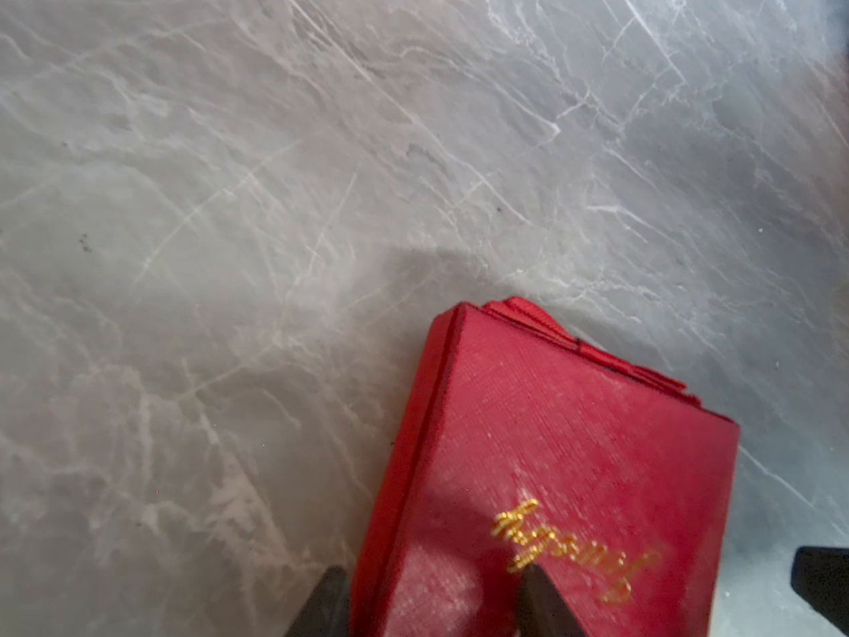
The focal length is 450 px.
What is the current distance between the fingertips and the box at (559, 468)?
36 millimetres
